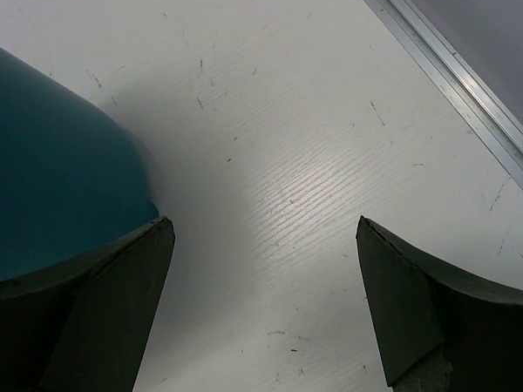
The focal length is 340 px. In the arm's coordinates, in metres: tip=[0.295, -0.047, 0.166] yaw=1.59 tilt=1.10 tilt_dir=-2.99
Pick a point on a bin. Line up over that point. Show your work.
Bin: pixel (61, 174)
Spot straight below the gripper: (316, 241)
Gap right in the image ≈ -0.135 m
Gap up in the image ≈ 0.034 m
Image right, in the arm's axes = (cos(yaw), sin(yaw)) = (cos(1.59), sin(1.59)) = (-0.019, 1.000)
Image up, in the arm's axes = (-sin(yaw), cos(yaw)) = (-1.000, -0.019)
Move = gap right × image right + gap up × image up = -0.135 × (-0.019, 1.000) + 0.034 × (-1.000, -0.019) = (-0.031, -0.136) m
New position = tip + move = (0.295, -0.047) + (-0.031, -0.136) = (0.264, -0.183) m
Length of the move = √((-0.031)² + (-0.136)²) = 0.139 m
Lined up before moving (within 0.02 m)? 0.139 ≥ 0.02, so no
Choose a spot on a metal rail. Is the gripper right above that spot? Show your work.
Metal rail: pixel (453, 96)
Spot straight below the gripper: (316, 241)
Gap right in the image ≈ 0.121 m
Gap up in the image ≈ 0.124 m
Image right, in the arm's axes = (cos(yaw), sin(yaw)) = (cos(1.59), sin(1.59)) = (-0.019, 1.000)
Image up, in the arm's axes = (-sin(yaw), cos(yaw)) = (-1.000, -0.019)
Move = gap right × image right + gap up × image up = 0.121 × (-0.019, 1.000) + 0.124 × (-1.000, -0.019) = (-0.126, 0.119) m
New position = tip + move = (0.295, -0.047) + (-0.126, 0.119) = (0.169, 0.072) m
Length of the move = √((-0.126)² + 0.119²) = 0.173 m
Lined up (within 0.02 m)? 0.173 ≥ 0.02, so no
